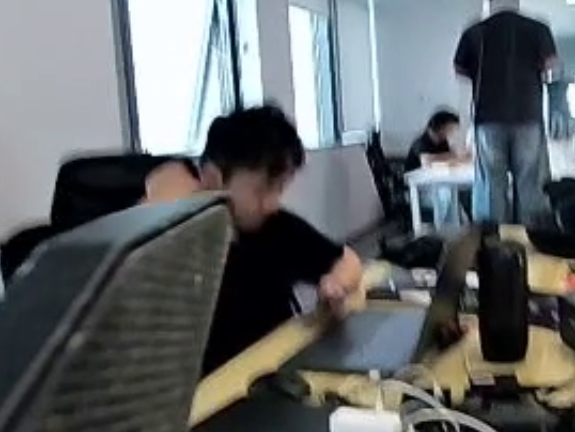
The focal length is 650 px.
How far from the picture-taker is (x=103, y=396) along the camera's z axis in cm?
7.5

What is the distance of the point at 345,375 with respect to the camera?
3.334 feet

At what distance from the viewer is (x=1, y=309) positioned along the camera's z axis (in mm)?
76

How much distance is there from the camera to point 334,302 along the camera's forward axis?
1.309 m
